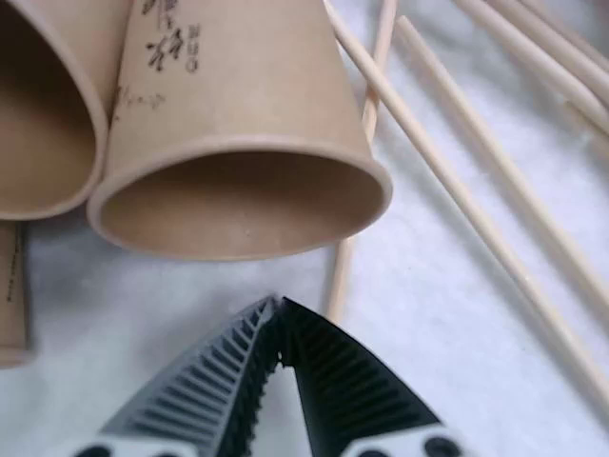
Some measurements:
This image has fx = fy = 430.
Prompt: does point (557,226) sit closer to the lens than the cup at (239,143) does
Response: No.

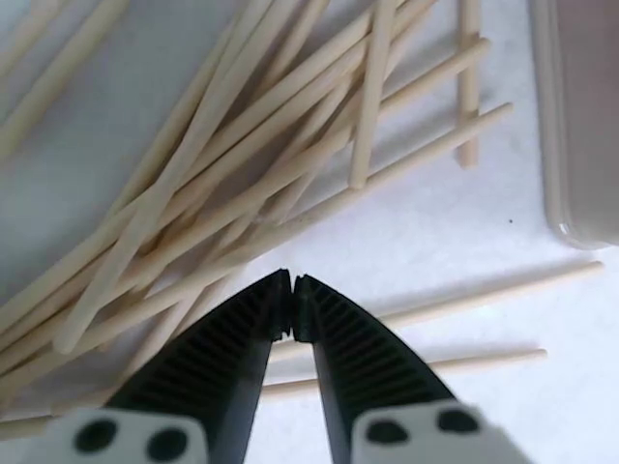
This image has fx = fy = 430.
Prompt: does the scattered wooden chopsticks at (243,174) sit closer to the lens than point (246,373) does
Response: No.

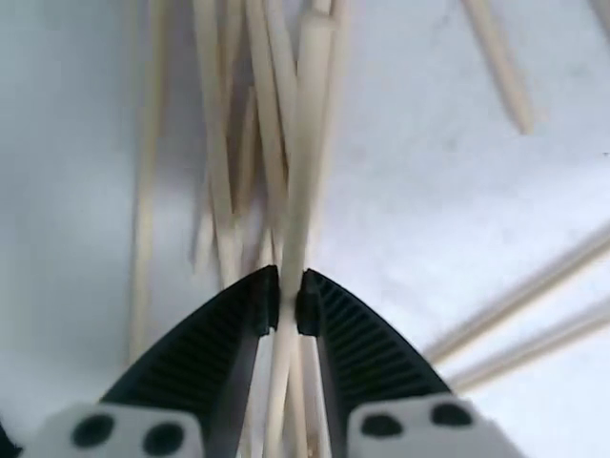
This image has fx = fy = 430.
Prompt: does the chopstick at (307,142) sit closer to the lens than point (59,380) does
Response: Yes.

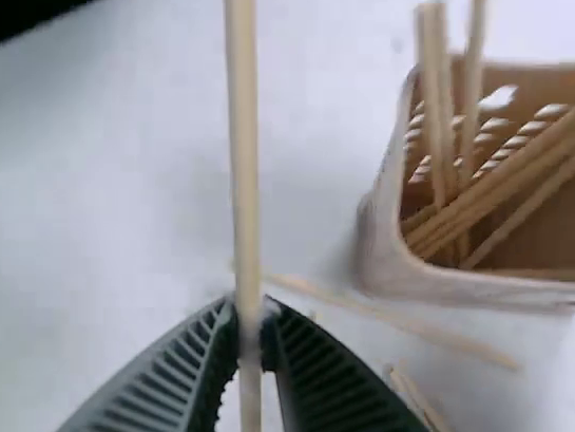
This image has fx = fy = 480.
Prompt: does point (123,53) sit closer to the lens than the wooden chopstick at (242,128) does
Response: No.

